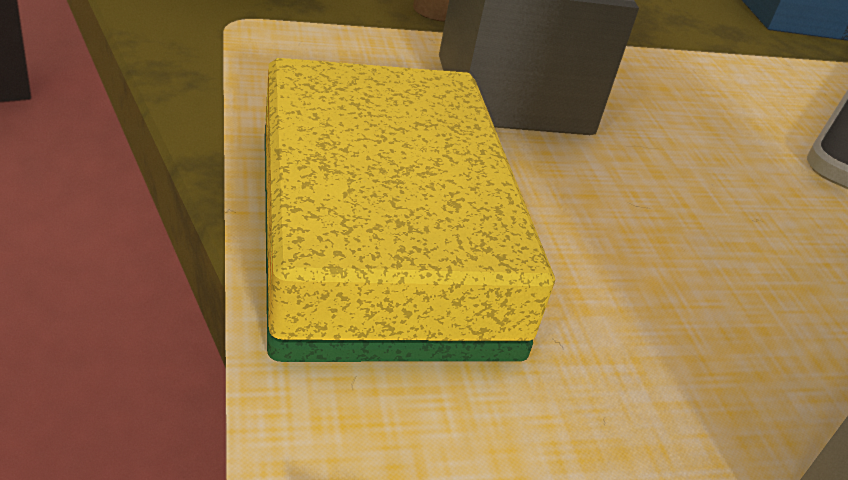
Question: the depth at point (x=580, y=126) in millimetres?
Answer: The camera is 282 millimetres from point (x=580, y=126).

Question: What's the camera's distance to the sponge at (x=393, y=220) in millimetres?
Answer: Its depth is about 186 millimetres.

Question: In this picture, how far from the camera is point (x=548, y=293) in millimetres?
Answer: Somewhere near 182 millimetres.

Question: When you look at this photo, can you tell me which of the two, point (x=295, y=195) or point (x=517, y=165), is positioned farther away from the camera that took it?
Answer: Looks like point (x=517, y=165).

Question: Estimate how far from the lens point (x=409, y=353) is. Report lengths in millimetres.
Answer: Roughly 187 millimetres.

